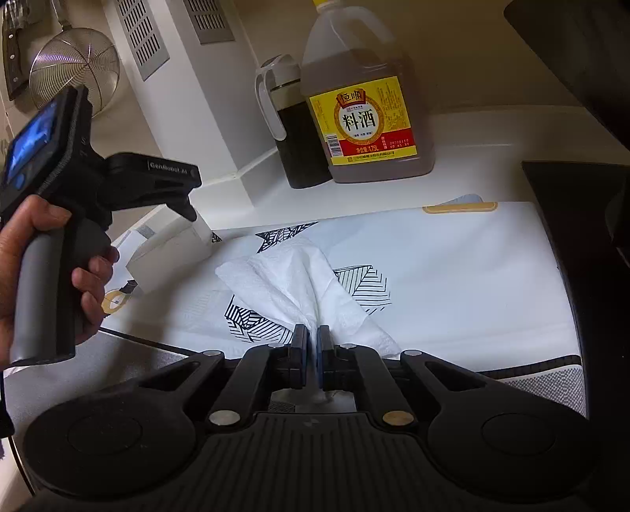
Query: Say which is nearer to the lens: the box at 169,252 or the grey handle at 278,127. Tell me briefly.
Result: The box, by the look of it.
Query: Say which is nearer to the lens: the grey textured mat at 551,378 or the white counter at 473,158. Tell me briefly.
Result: The grey textured mat, by the look of it.
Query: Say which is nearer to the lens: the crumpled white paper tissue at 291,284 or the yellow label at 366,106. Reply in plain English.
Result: The crumpled white paper tissue, by the look of it.
